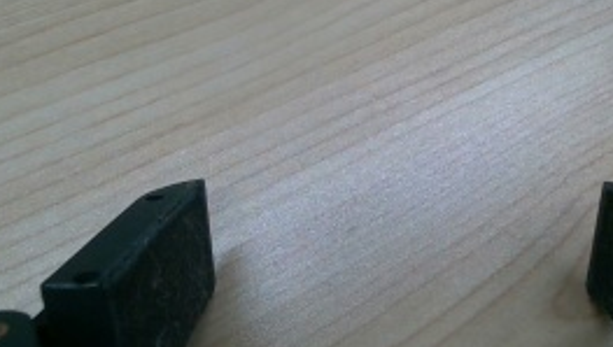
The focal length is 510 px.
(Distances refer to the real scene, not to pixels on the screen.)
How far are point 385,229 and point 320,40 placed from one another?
57mm

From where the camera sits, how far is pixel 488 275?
4.03 inches

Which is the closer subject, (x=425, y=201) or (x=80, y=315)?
(x=80, y=315)

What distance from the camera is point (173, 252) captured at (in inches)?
3.10

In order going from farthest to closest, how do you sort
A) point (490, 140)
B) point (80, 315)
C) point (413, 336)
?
point (490, 140), point (413, 336), point (80, 315)

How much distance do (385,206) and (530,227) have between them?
3.2 centimetres

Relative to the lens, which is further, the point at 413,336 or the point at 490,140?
the point at 490,140

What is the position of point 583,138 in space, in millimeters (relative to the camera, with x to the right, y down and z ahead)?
(67, -9, 117)

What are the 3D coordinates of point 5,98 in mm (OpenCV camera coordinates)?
(-75, -19, 134)

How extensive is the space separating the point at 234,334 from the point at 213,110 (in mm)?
55

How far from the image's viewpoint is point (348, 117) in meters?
0.125

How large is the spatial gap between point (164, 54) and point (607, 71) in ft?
0.384

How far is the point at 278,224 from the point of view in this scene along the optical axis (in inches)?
4.41

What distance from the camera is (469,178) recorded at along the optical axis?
0.374 ft

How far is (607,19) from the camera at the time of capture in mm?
135

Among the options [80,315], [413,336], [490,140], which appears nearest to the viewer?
[80,315]

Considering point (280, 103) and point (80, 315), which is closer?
point (80, 315)

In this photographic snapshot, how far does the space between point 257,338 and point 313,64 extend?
71 mm

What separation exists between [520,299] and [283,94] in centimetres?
7.4

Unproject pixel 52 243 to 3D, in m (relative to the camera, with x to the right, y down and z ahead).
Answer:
(-0.054, 0.015, 0.114)

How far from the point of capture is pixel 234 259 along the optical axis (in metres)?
0.109

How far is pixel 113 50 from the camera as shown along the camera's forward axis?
14.1 centimetres

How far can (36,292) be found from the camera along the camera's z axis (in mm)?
108
